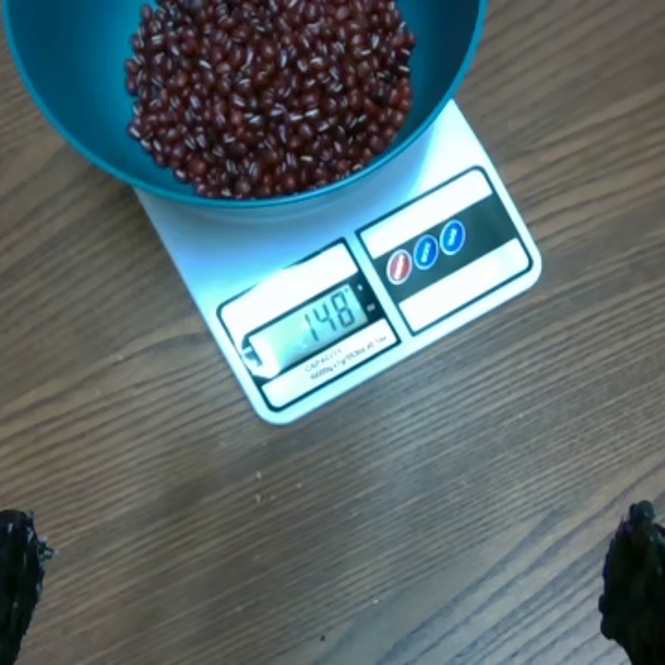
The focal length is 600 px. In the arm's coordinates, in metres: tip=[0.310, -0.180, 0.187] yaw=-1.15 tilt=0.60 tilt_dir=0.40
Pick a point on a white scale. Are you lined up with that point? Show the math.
White scale: pixel (340, 278)
Where the gripper would land if lowered straight down: (325, 461)
Offset right in the image ≈ 0.006 m
Offset up in the image ≈ 0.085 m
Image right, in the arm's axes = (cos(yaw), sin(yaw)) = (cos(-1.15), sin(-1.15)) = (0.408, -0.913)
Image up, in the arm's axes = (-sin(yaw), cos(yaw)) = (0.913, 0.408)
Move = offset right · image right + offset up · image up = 0.006 · (0.408, -0.913) + 0.085 · (0.913, 0.408) = (0.080, 0.029) m
New position = tip + move = (0.310, -0.180) + (0.080, 0.029) = (0.390, -0.151) m
Distance to move = √(0.080² + 0.029²) = 0.085 m
Lined up (within 0.02 m)? 0.085 ≥ 0.02, so no
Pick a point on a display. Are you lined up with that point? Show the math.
Display: pixel (327, 316)
Where the gripper would land if lowered straight down: (325, 461)
Offset right in the image ≈ 0.000 m
Offset up in the image ≈ 0.067 m
Image right, in the arm's axes = (cos(yaw), sin(yaw)) = (cos(-1.15), sin(-1.15)) = (0.408, -0.913)
Image up, in the arm's axes = (-sin(yaw), cos(yaw)) = (0.913, 0.408)
Move = offset right · image right + offset up · image up = 0.000 · (0.408, -0.913) + 0.067 · (0.913, 0.408) = (0.061, 0.027) m
New position = tip + move = (0.310, -0.180) + (0.061, 0.027) = (0.371, -0.153) m
Distance to move = √(0.061² + 0.027²) = 0.067 m
Lined up (within 0.02 m)? 0.067 ≥ 0.02, so no
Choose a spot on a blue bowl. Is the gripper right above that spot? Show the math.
Blue bowl: pixel (65, 34)
Where the gripper would land if lowered straight down: (325, 461)
Offset right in the image ≈ -0.102 m
Offset up in the image ≈ 0.165 m
Image right, in the arm's axes = (cos(yaw), sin(yaw)) = (cos(-1.15), sin(-1.15)) = (0.408, -0.913)
Image up, in the arm's axes = (-sin(yaw), cos(yaw)) = (0.913, 0.408)
Move = offset right · image right + offset up · image up = -0.102 · (0.408, -0.913) + 0.165 · (0.913, 0.408) = (0.109, 0.160) m
New position = tip + move = (0.310, -0.180) + (0.109, 0.160) = (0.419, -0.020) m
Distance to move = √(0.109² + 0.160²) = 0.194 m
Lined up (within 0.02 m)? 0.194 ≥ 0.02, so no
